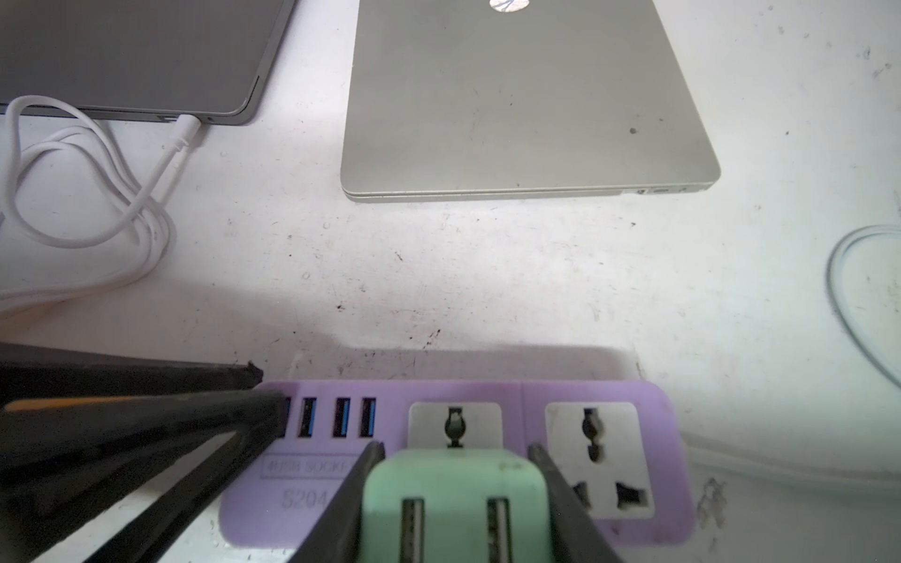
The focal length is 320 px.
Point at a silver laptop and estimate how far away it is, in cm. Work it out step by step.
Location: (536, 100)
Edge pixels: (349, 100), (691, 100)
Apparent size = 691 - 349 = 342 px
Real size ≈ 21.4 cm
Depth = focal length * real size / apparent size = 320 * 21.4 / 342 = 20.0 cm
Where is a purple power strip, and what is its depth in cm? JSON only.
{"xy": [277, 499], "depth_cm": 10.7}
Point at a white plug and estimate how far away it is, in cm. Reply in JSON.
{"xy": [596, 448], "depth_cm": 11.2}
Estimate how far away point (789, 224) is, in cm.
18.2
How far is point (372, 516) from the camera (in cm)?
6.5
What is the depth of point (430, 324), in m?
0.16
